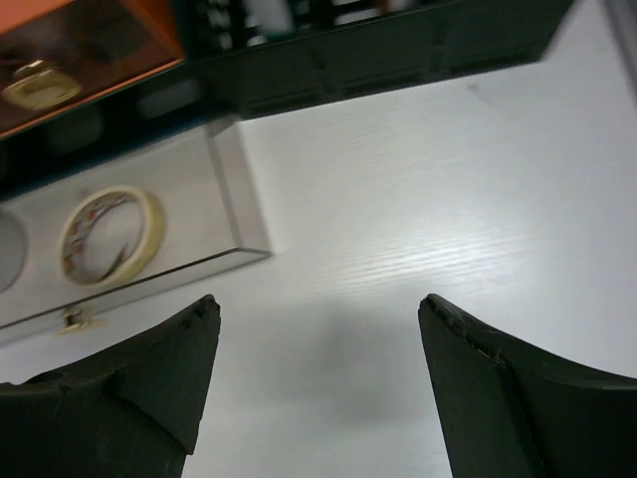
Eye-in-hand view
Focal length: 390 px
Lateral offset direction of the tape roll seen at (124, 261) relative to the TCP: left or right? left
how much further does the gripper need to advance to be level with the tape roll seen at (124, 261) 0.14 metres
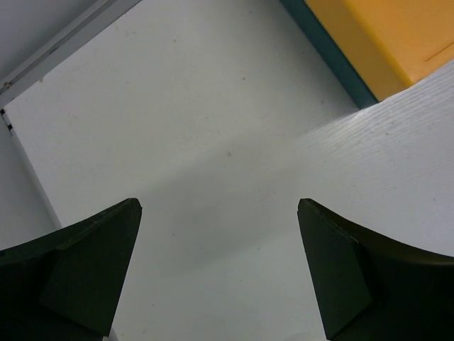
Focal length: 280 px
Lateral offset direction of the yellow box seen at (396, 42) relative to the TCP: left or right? right
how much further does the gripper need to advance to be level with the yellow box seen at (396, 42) 0.09 metres
